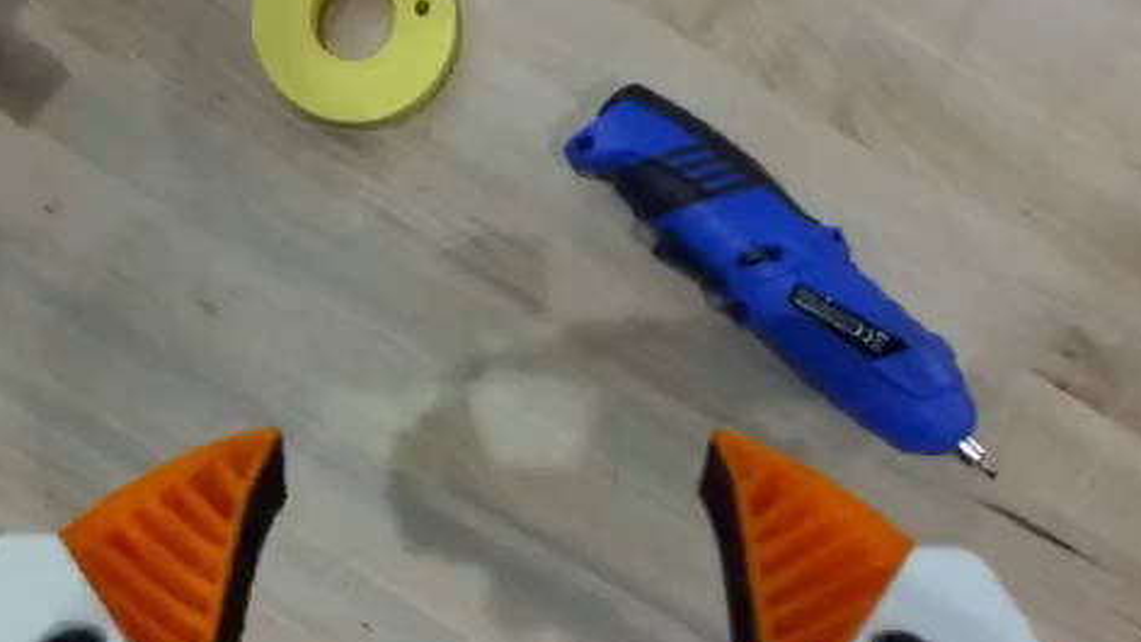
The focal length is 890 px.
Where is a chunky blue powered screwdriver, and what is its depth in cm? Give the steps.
Location: (783, 277)
Endpoints: (596, 113), (974, 435)
Span in the image = sqrt((974 - 596)^2 + (435 - 113)^2) = 497 px
Real span ≈ 19.8 cm
Distance = focal length * real span / span in the image = 890 * 19.8 / 497 = 35.5 cm
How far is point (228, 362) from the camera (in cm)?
41.3
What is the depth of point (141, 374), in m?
0.416
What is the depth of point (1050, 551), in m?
0.401
